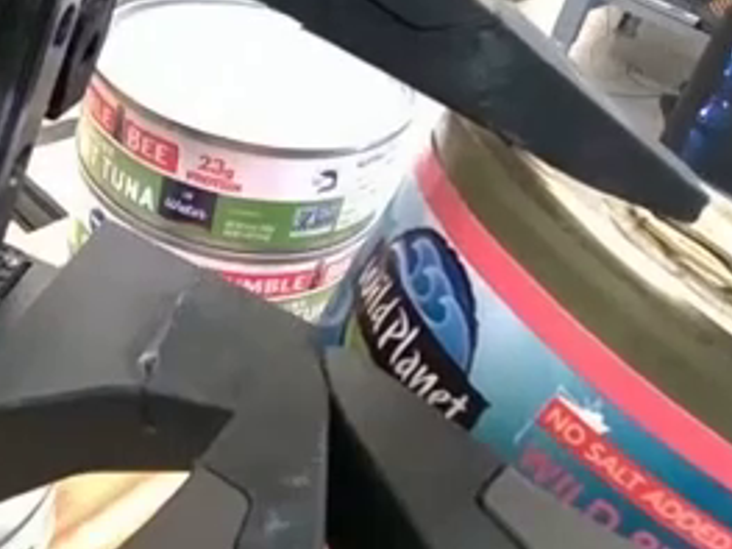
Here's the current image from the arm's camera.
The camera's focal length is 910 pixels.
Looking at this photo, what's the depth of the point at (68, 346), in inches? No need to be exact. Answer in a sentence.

Looking through the camera, the point at (68, 346) is about 5 in away.

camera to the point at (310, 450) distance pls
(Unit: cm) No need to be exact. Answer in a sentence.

The distance from the camera to the point at (310, 450) is 8 cm.

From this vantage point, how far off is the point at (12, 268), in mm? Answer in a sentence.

From the viewpoint of this photo, the point at (12, 268) is 134 mm away.

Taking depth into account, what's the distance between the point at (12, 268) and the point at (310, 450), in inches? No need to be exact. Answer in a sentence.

The Euclidean distance from the point at (12, 268) to the point at (310, 450) measures 3 in.

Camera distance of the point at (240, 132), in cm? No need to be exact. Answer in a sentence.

Relative to the camera, the point at (240, 132) sits at a depth of 20 cm.

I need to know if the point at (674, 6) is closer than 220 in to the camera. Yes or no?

Yes.

